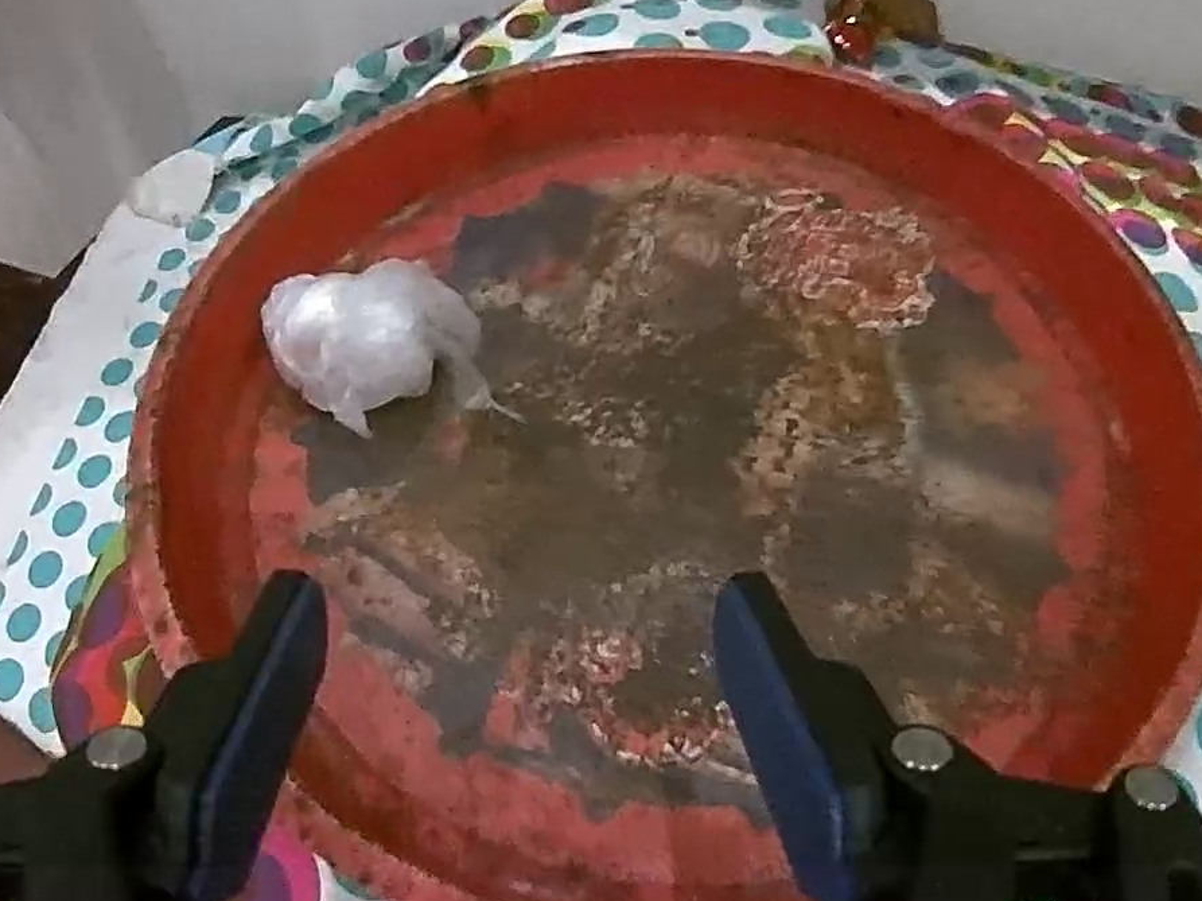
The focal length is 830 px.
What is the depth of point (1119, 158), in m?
0.327
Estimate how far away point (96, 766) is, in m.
0.069
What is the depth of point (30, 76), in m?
0.811
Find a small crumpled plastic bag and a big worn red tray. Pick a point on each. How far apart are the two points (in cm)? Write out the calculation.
Small crumpled plastic bag: at (370, 344), depth ≈ 23.4 cm
Big worn red tray: at (1191, 458), depth ≈ 18.1 cm
Difference in the image plane ≈ 24.1 cm
Depth difference = 23.4 - 18.1 = 5.3 cm
Straight-line distance = √(difference in the image plane² + depth difference²) = √(24.1² + 5.3²) = 24.7 cm
